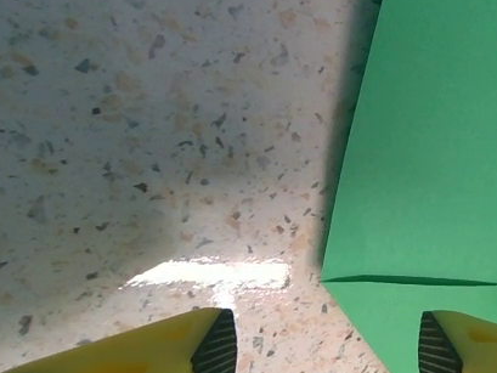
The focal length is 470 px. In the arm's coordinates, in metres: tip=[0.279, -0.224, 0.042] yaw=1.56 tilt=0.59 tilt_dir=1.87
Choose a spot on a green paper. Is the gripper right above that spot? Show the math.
Green paper: at (384, 310)
Going straight down, the gripper lands at: (258, 260)
Error right in the image ≈ 0.038 m
Error up in the image ≈ -0.027 m
Image right, in the arm's axes = (cos(yaw), sin(yaw)) = (cos(1.56), sin(1.56)) = (0.011, 1.000)
Image up, in the arm's axes = (-sin(yaw), cos(yaw)) = (-1.000, 0.011)
Move = error right × image right + error up × image up = 0.038 × (0.011, 1.000) + (-0.027) × (-1.000, 0.011) = (0.027, 0.038) m
Target = tip + move = (0.279, -0.224) + (0.027, 0.038) = (0.306, -0.186) m
Distance to move = √(0.027² + 0.038²) = 0.047 m
Lined up (within 0.02 m)? 0.047 ≥ 0.02, so no
